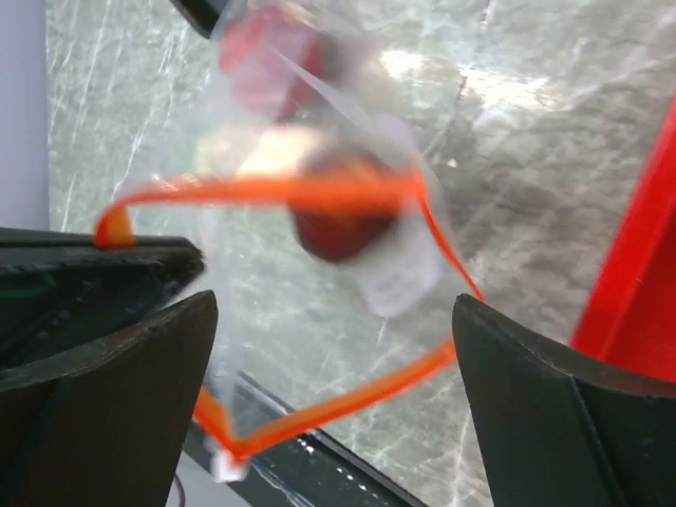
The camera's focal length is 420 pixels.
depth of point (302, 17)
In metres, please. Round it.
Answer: Around 0.30 metres
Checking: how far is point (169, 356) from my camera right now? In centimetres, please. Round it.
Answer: Around 11 centimetres
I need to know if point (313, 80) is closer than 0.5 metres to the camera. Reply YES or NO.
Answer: YES
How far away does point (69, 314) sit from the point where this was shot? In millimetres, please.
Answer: Around 139 millimetres
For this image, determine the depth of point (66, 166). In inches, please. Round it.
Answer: Around 20 inches
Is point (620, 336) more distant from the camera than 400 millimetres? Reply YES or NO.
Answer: NO
